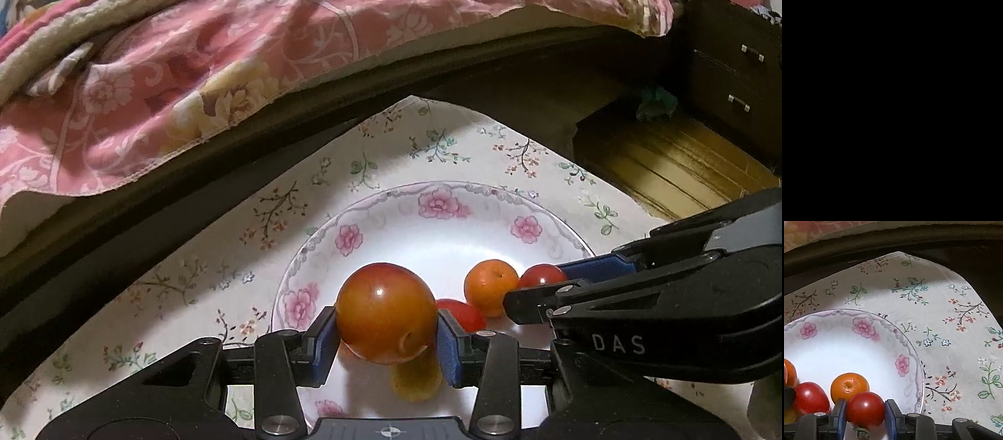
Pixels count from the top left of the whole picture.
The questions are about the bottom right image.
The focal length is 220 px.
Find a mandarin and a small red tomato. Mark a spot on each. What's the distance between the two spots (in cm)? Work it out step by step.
Mandarin: at (849, 385), depth: about 17.4 cm
Small red tomato: at (865, 409), depth: about 13.3 cm
Offset in the image plane: about 1.6 cm
Depth offset = 17.4 - 13.3 = 4.1 cm
Distance = sqrt(offset in the image plane^2 + depth offset^2) = sqrt(1.6^2 + 4.1^2) = 4.4 cm
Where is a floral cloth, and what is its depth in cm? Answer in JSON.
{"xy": [965, 331], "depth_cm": 21.8}
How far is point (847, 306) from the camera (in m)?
0.283
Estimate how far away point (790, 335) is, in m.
0.232
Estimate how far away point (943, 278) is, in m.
0.269
